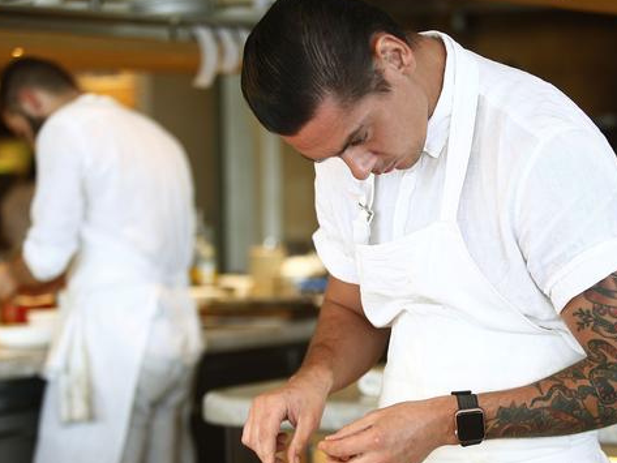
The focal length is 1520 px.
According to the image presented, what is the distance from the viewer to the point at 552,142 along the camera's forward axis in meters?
2.27

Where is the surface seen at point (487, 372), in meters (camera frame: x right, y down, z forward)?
(0.29, 0.23, 2.45)

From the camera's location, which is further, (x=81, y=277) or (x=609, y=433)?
(x=81, y=277)

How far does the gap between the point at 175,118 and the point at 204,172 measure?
0.42 meters

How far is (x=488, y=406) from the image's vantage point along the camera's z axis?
7.44 ft

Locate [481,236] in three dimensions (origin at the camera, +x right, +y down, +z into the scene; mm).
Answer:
(274, 8, 2396)

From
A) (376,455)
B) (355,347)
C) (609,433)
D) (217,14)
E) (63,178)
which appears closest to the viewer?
(376,455)

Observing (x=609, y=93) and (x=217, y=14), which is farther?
(x=609, y=93)

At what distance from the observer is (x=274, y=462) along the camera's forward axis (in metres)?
2.40

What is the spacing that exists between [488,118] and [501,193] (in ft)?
0.44

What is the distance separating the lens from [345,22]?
228 centimetres

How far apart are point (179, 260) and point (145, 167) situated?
1.25ft

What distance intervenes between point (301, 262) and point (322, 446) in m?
5.37

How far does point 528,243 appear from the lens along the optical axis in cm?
230

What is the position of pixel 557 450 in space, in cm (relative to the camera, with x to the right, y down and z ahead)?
(40, 35, 243)

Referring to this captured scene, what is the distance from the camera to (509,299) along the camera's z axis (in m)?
2.41

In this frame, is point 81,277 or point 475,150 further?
point 81,277

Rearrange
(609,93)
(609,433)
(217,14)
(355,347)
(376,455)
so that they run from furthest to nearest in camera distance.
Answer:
(609,93)
(217,14)
(609,433)
(355,347)
(376,455)

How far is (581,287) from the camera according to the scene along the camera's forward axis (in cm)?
224

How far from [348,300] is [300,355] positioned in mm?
3296

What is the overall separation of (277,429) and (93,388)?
8.82 ft

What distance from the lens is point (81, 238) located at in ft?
16.5

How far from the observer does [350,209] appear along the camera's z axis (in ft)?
8.57
